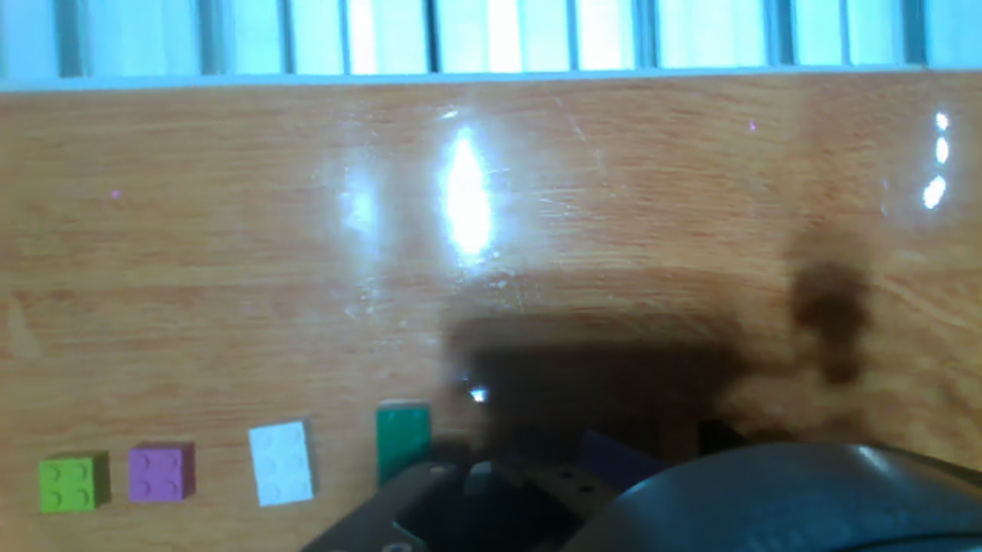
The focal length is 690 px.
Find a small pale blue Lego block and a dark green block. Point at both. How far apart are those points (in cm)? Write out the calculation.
Small pale blue Lego block: pixel (278, 442), depth ≈ 21.1 cm
Dark green block: pixel (401, 419), depth ≈ 21.5 cm
Difference in the image plane ≈ 3.7 cm
Depth difference = 21.5 - 21.1 = 0.4 cm
Total distance = √(difference in the image plane² + depth difference²) = √(3.7² + 0.4²) = 3.7 cm
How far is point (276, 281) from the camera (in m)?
0.221
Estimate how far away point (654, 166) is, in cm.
22.5
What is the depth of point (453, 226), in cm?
22.3
